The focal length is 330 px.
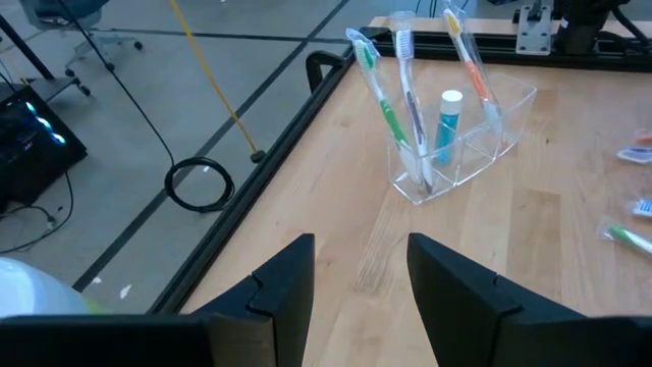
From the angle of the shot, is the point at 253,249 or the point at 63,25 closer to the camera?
the point at 253,249

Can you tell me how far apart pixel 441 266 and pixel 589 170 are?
0.418m

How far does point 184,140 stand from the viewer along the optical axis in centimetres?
202.2

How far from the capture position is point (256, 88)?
2320mm

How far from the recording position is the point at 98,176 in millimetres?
1900

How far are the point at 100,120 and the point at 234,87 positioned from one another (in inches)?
38.92

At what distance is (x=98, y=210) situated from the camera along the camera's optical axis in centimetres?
170.2

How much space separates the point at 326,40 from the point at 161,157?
158.3 centimetres

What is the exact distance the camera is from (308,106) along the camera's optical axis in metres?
0.534

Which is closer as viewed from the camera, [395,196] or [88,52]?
[395,196]

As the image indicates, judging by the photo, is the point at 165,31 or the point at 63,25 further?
the point at 165,31

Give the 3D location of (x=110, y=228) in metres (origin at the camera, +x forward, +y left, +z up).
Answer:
(1.601, 1.069, -0.206)

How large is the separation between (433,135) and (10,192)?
2265 millimetres

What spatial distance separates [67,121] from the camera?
238.8 cm

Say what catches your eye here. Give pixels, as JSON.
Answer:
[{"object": "cup", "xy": [464, 143]}]

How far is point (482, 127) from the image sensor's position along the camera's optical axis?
0.458 m

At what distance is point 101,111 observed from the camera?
7.964 ft

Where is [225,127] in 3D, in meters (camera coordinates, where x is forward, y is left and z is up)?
(2.044, 0.639, 0.365)
